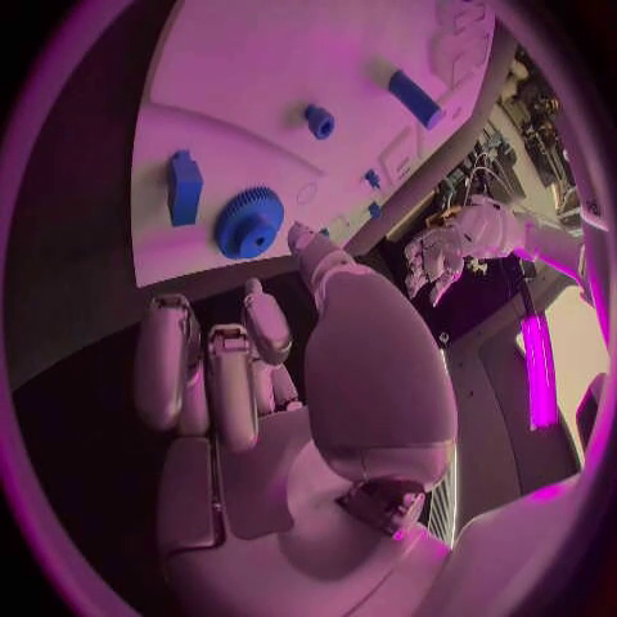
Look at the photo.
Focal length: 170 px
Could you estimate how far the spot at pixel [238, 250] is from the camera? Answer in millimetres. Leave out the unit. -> 129
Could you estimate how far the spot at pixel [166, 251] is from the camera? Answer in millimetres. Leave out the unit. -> 102
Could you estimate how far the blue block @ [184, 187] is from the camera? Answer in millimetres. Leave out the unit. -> 56
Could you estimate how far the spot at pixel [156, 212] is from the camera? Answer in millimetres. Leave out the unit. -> 75
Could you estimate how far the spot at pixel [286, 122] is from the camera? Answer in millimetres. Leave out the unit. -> 74
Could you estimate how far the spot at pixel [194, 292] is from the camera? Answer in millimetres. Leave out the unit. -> 177
